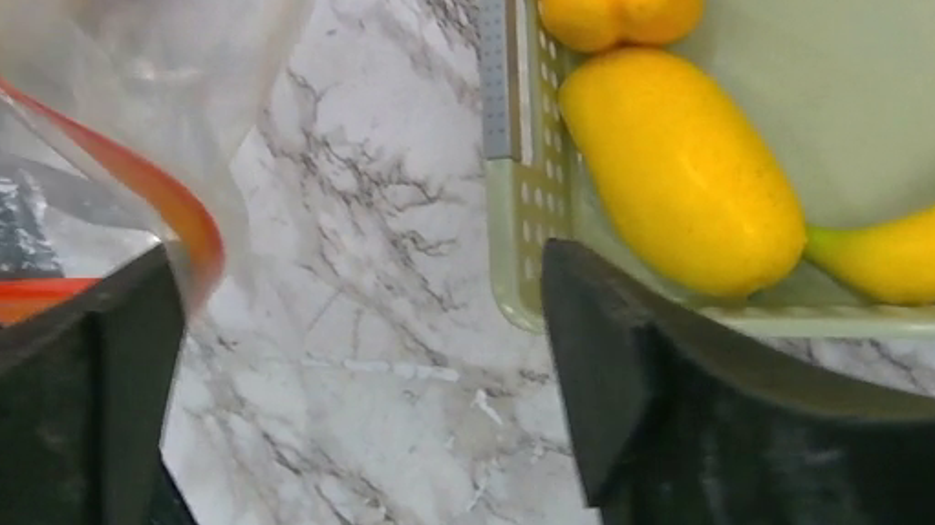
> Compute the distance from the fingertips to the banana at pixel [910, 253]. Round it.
roughly 8 inches
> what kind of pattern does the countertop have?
grey marble-like veins
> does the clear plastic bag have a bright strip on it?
yes, it does
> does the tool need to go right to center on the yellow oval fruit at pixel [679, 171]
yes
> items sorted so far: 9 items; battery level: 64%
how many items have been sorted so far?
9 items
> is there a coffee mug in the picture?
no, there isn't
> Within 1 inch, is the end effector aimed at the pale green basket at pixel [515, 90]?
no
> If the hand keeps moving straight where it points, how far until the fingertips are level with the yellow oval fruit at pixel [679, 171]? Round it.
roughly 3 inches
